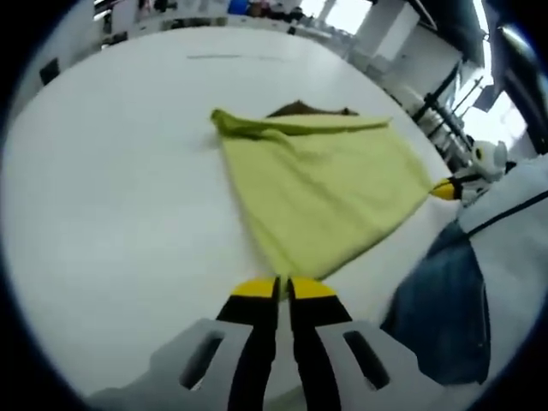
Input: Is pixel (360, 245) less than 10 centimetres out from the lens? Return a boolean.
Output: false
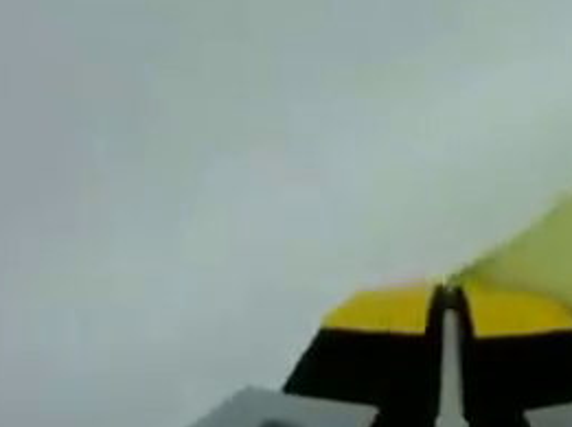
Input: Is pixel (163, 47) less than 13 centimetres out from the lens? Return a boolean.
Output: false
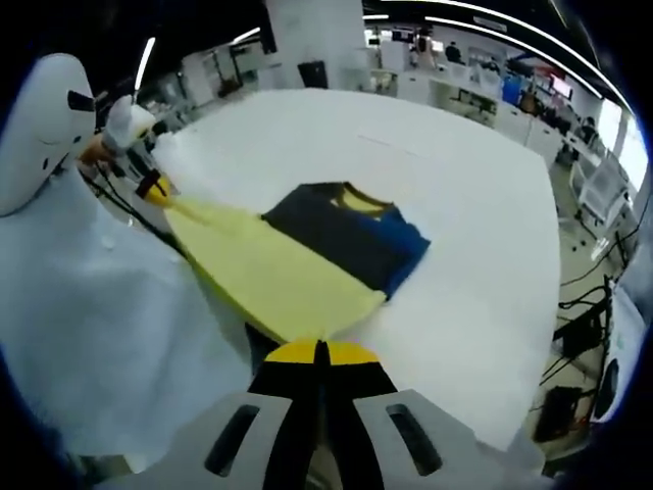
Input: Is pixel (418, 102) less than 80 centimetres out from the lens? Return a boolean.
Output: false
